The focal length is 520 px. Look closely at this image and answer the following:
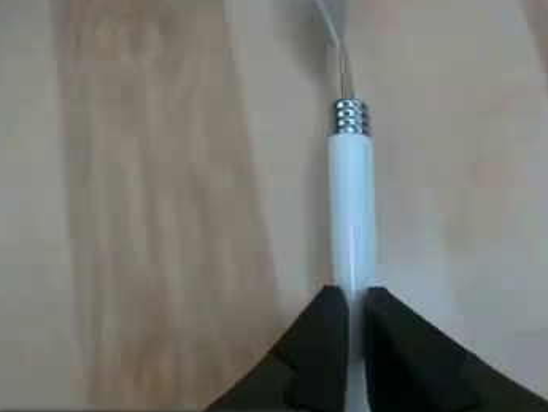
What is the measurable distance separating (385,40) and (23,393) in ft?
0.356

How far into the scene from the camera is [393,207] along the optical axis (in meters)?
0.113

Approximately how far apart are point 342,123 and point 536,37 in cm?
6.0

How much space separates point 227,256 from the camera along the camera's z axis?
10.8cm

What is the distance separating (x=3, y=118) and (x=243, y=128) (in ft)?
0.165

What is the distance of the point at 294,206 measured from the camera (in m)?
0.110

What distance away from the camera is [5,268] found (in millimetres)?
104

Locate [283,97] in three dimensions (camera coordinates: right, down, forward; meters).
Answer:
(0.002, -0.024, 0.115)

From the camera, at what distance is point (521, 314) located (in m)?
0.110

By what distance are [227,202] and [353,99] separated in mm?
35

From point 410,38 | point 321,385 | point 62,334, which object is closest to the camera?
point 321,385

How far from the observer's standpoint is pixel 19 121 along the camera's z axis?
0.365ft

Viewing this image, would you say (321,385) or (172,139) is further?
(172,139)

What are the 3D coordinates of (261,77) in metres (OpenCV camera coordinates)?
(-0.003, -0.029, 0.116)

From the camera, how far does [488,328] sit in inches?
4.27

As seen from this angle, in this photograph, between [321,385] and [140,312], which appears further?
[140,312]

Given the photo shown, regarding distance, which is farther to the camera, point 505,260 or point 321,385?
point 505,260

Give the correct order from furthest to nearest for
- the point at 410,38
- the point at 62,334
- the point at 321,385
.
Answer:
the point at 410,38 > the point at 62,334 > the point at 321,385

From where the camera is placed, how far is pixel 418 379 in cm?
6.5

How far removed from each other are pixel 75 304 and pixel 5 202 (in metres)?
0.025

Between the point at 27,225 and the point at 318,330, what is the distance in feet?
0.210

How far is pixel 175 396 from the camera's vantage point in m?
0.101

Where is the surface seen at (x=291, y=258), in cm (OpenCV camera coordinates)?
(0.4, 1.1, 10.8)
